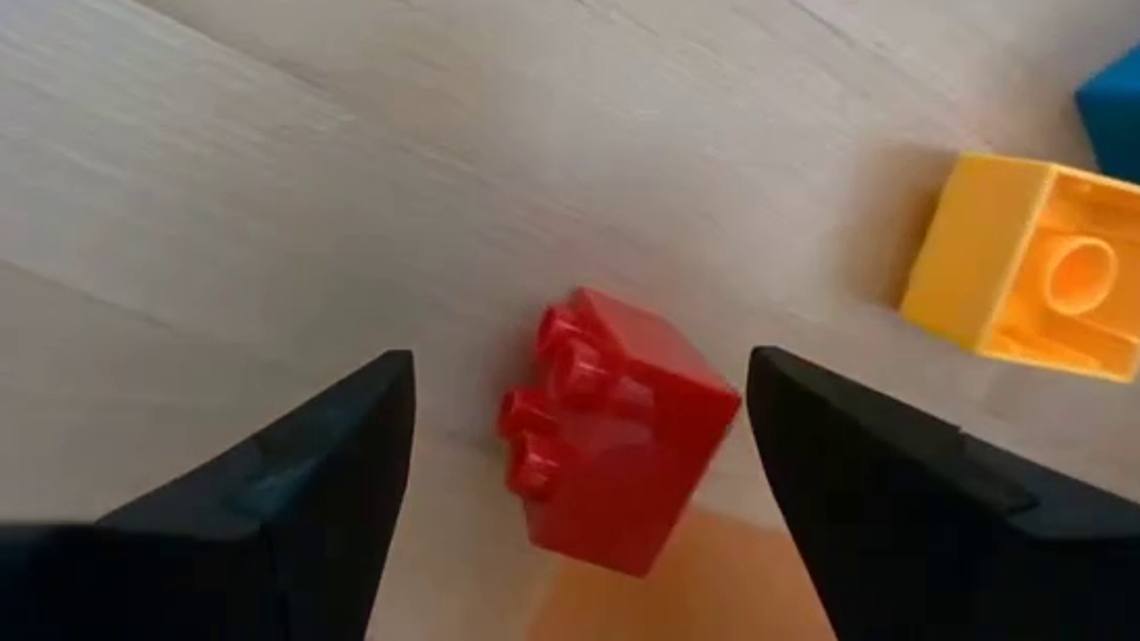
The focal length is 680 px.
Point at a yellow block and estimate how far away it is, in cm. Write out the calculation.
Position in the image: (1051, 265)
Opposite edges: (1024, 363), (1073, 169)
Span in the image = √((1073 - 1024)² + (363 - 169)²) = 200 px
Actual span ≈ 3.2 cm
Depth = focal length · actual span / span in the image = 680 · 3.2 / 200 = 10.9 cm
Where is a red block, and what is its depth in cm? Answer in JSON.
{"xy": [616, 423], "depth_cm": 9.6}
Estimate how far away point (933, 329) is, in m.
0.117
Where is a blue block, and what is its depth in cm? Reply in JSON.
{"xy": [1134, 103], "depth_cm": 11.4}
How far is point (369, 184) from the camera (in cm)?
11.2
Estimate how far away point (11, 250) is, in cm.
10.6
